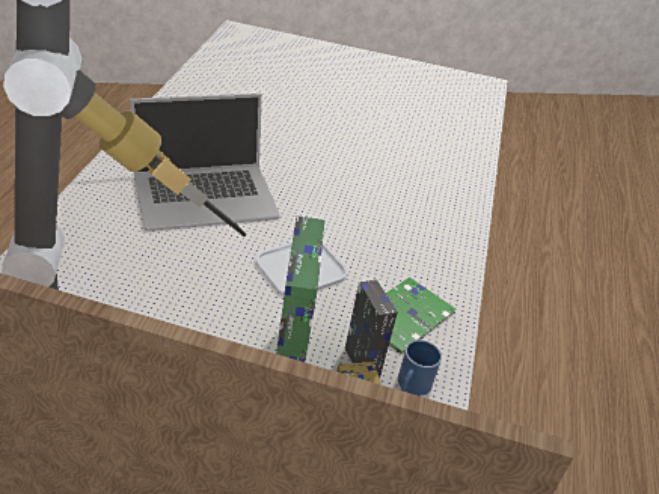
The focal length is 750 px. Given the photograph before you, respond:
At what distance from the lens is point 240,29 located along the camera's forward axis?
2672mm

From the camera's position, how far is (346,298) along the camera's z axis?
1.656 m

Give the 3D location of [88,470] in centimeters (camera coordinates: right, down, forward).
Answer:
(-31.1, 28.8, 96.2)

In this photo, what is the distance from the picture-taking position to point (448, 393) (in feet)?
4.889

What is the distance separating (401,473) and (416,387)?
2.178 feet

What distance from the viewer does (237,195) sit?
6.146 ft

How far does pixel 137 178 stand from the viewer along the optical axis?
1.872m

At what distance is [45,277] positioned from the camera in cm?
134.5

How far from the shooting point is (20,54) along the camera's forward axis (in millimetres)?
1041

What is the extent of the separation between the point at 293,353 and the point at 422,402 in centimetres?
59.1

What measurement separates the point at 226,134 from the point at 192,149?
97 millimetres

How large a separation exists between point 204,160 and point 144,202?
0.213m

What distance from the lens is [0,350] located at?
854 millimetres

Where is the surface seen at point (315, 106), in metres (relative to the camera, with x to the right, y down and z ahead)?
(-0.042, -0.436, 2.303)

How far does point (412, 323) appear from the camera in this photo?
1613 millimetres

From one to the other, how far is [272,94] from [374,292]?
3.647 feet

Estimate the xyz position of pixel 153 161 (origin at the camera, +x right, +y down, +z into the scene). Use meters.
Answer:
(-0.287, -0.139, 1.202)
